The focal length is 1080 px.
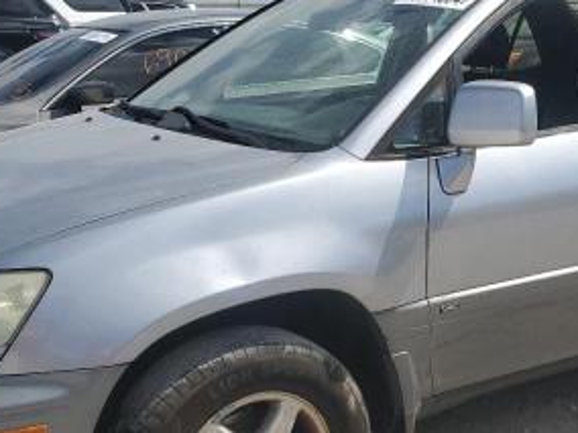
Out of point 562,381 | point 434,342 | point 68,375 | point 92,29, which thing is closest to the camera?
point 68,375

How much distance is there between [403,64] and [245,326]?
3.24 feet

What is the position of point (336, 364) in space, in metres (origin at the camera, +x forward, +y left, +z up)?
(3.01, -0.13, -0.42)

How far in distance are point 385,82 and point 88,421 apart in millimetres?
1352

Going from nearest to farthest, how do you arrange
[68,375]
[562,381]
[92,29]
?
[68,375], [562,381], [92,29]

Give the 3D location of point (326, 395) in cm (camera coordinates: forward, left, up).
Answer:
(297, -10, -50)

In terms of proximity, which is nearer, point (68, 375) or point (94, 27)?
point (68, 375)

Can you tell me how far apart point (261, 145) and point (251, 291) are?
1.91ft

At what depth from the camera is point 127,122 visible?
12.5 ft

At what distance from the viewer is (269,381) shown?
2872 millimetres

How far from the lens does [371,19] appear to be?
373 centimetres

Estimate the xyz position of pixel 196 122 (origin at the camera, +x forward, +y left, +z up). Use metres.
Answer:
(3.59, 0.30, 0.31)

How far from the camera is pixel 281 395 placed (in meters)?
2.91

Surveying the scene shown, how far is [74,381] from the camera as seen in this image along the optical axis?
2.68 m

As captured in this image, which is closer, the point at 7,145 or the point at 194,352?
the point at 194,352

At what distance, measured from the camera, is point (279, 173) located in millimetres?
3021

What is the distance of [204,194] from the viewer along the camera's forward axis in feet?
9.59

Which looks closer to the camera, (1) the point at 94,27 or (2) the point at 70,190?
(2) the point at 70,190

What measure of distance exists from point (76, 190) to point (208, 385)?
2.21ft

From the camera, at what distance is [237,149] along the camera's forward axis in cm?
325

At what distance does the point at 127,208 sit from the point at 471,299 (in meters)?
1.09

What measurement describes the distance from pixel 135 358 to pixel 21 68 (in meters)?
4.37

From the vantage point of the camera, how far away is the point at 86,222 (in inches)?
111
